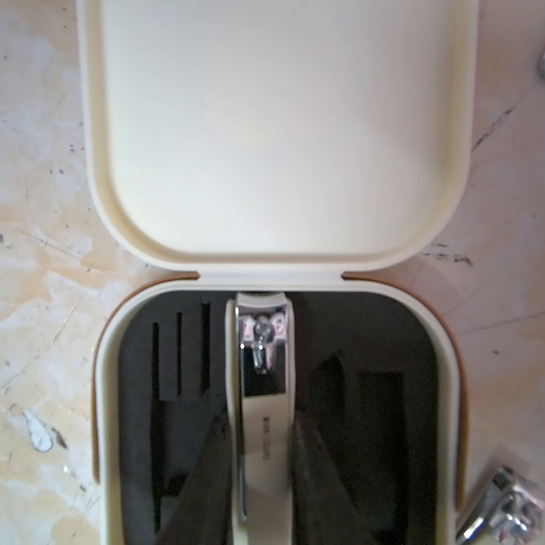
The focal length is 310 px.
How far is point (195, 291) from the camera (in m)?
0.099
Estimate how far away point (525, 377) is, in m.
0.103
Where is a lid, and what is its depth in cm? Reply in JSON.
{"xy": [278, 120], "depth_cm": 9.2}
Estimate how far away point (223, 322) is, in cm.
9.9
